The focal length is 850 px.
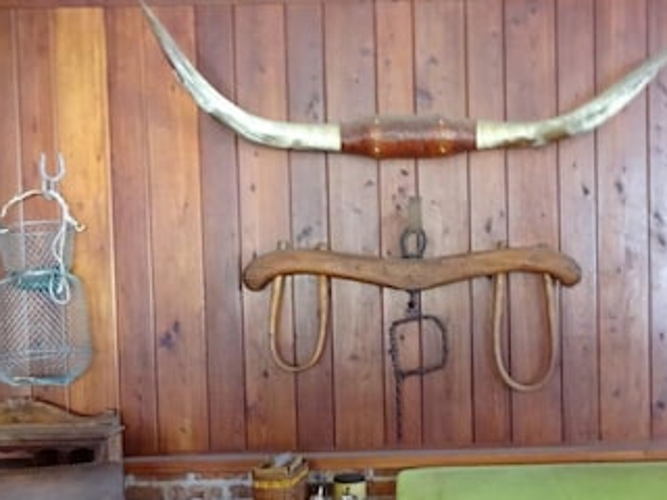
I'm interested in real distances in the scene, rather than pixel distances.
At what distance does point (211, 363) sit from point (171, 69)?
1017mm

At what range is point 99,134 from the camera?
3.06 metres

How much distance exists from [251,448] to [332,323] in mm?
525

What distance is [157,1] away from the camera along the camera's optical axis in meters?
3.04

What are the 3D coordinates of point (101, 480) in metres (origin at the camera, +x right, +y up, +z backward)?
(-0.54, -0.55, -2.04)

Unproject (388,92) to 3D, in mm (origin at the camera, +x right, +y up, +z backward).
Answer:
(197, 540, -2980)

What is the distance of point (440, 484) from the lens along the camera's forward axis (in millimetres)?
2652

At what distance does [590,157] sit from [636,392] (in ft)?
2.76

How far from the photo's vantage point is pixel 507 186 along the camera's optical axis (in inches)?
115

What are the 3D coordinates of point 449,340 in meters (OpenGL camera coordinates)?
(0.41, -0.32, -2.92)

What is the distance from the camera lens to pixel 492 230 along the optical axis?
2919 mm

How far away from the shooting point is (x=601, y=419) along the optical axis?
287 cm

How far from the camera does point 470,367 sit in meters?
2.92

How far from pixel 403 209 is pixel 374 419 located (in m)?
0.74

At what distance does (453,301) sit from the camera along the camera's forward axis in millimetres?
2928

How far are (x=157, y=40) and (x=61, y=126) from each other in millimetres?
444

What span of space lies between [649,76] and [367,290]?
119 centimetres

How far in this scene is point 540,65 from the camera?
2928 millimetres
